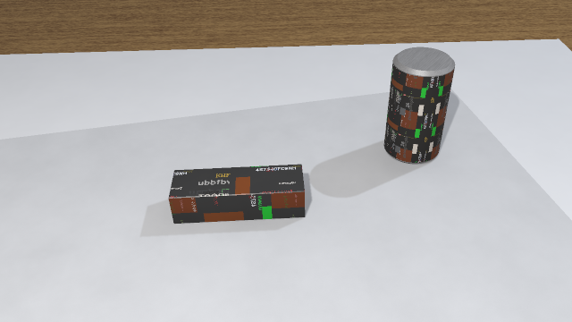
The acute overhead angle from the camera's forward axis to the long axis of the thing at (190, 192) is 89 deg.
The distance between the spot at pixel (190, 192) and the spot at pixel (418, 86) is 0.262 m.
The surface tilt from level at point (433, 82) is 90 deg.
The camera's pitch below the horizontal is 37 deg.
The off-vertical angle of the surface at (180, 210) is 0 deg.
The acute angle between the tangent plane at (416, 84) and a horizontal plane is 90 deg.
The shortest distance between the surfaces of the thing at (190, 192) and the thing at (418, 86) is 0.120 m.
